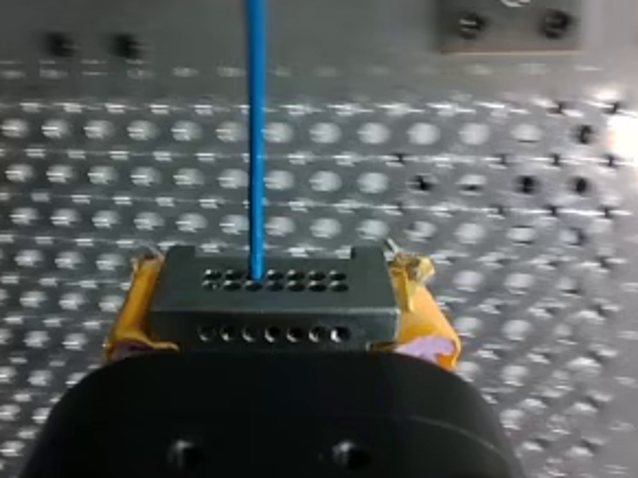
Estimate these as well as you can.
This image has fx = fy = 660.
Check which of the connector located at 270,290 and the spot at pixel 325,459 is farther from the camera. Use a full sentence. Of the connector located at 270,290 and the spot at pixel 325,459, the one with the larger depth is the connector located at 270,290.
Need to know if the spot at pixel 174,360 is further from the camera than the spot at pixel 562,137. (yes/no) No
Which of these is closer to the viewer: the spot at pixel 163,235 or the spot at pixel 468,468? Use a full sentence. Looking at the spot at pixel 163,235 and the spot at pixel 468,468, what sits nearer the lens is the spot at pixel 468,468.
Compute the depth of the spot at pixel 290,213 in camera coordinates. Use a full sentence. The spot at pixel 290,213 is at a depth of 289 mm.
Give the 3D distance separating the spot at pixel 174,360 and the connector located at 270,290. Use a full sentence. The actual distance between the spot at pixel 174,360 and the connector located at 270,290 is close to 33 mm.
